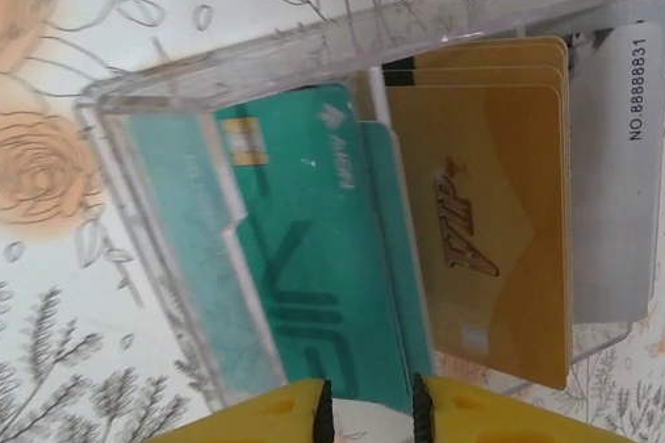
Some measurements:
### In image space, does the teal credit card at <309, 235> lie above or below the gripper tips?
Above

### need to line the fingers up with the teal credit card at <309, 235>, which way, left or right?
Left

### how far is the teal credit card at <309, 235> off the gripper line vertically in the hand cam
Up 1.6 cm

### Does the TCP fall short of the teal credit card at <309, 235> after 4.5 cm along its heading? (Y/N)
N

